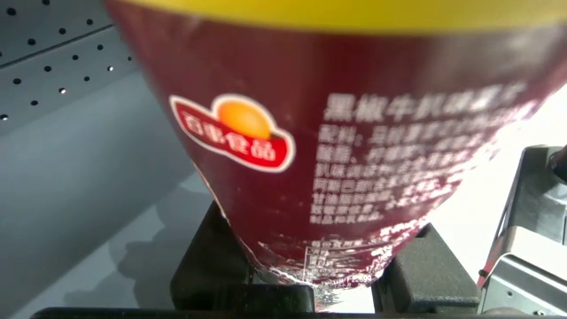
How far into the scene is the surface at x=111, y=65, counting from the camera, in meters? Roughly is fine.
approx. 0.30 meters
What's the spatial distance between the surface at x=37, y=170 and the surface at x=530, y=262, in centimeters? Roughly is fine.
approx. 50 centimeters
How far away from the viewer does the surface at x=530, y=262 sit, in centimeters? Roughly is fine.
approx. 33 centimeters
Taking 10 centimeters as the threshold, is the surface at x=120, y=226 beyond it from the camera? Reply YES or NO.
YES
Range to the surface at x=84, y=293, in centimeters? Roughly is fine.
approx. 18 centimeters
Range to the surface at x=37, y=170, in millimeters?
approx. 231 millimeters
